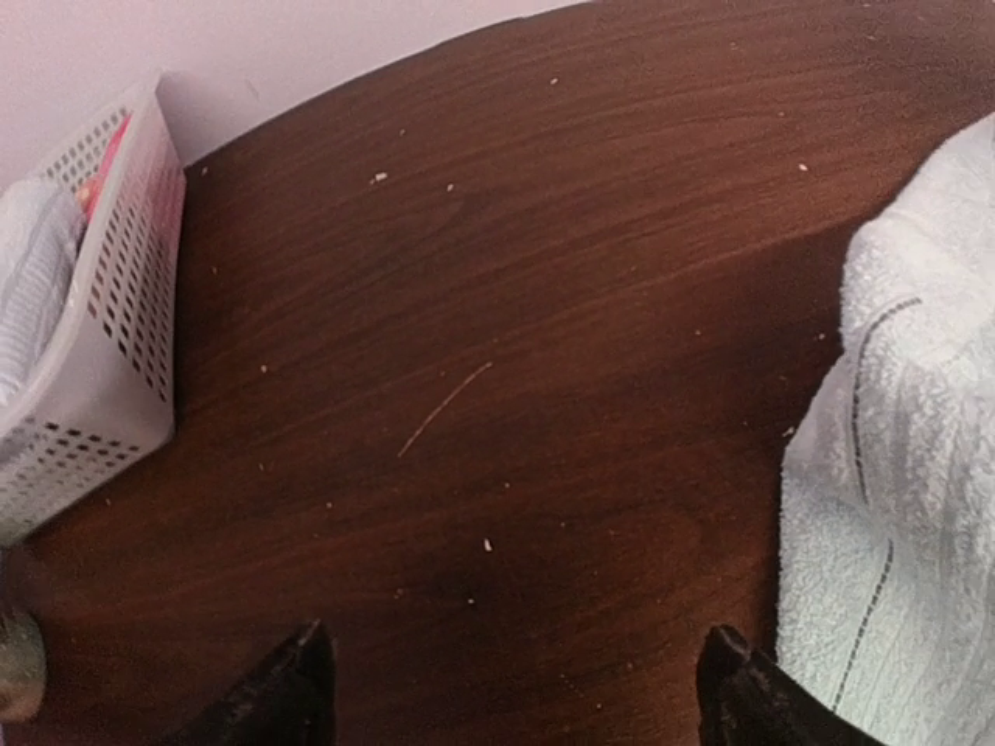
Q1. If someone accidentally deleted half the image and the part of the basket at (90, 412) vanished, which half went, left or right?
A1. left

Q2. Does the towel at (886, 614) come after or before the image centre in a right-to-left scan?
A2. before

Q3. Hooking the basket at (90, 412) and towing it leftward across the picture would take it which way, away from the centre or toward the centre?
A3. away from the centre

